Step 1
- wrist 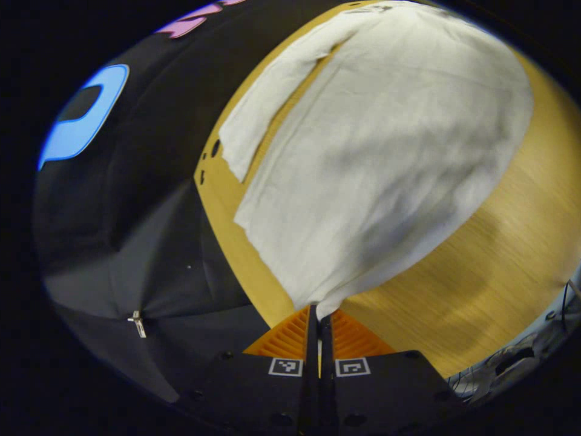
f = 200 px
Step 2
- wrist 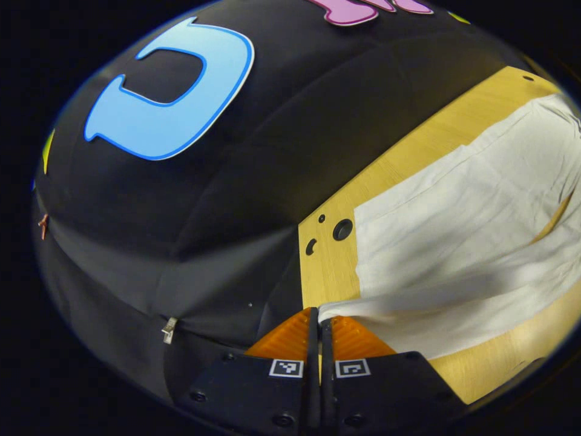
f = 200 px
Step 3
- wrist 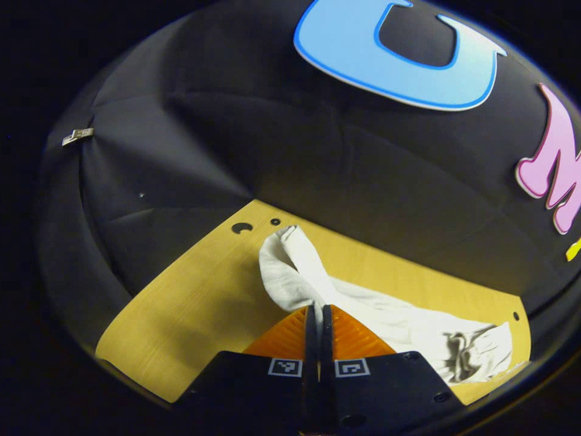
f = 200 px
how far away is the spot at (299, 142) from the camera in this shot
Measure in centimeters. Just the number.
29.2
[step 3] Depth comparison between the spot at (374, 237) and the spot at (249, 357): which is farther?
spot at (374, 237)
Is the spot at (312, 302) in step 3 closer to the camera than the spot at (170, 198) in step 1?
Yes.
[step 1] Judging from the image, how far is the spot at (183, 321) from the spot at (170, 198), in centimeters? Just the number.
45.5
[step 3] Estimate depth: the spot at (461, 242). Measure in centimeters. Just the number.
28.0
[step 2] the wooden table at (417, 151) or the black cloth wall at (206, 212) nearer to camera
wooden table
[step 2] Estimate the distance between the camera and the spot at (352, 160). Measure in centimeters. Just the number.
41.0
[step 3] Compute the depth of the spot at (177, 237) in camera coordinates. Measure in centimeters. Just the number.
45.4
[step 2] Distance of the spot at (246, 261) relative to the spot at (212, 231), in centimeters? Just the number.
15.4
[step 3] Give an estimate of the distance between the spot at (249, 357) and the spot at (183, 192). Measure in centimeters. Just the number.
44.5
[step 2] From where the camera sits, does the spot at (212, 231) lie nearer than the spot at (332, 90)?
No.
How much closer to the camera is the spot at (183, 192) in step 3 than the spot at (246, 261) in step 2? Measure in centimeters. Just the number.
16.1
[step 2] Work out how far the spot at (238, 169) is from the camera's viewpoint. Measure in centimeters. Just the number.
37.2
